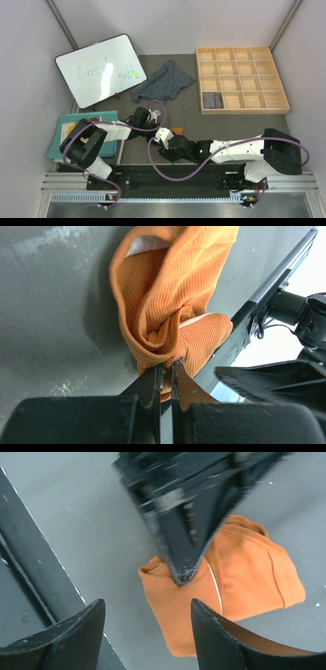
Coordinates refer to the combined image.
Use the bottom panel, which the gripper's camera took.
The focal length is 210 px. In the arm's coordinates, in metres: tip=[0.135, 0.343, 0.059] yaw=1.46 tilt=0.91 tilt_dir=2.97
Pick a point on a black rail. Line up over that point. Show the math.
Black rail: pixel (24, 551)
Where the gripper would land: (144, 599)
Error right in the image ≈ -0.111 m
Error up in the image ≈ 0.042 m
Image right, in the arm's axes = (cos(yaw), sin(yaw)) = (cos(1.46), sin(1.46)) = (0.111, 0.994)
Image up, in the arm's axes = (-sin(yaw), cos(yaw)) = (-0.994, 0.111)
Move = error right × image right + error up × image up = -0.111 × (0.111, 0.994) + 0.042 × (-0.994, 0.111) = (-0.054, -0.106) m
Goal = tip + move = (0.135, 0.343) + (-0.054, -0.106) = (0.081, 0.237) m
Length of the move = √((-0.054)² + (-0.106)²) = 0.119 m
Already lined up (within 0.02 m)? 0.119 ≥ 0.02, so no
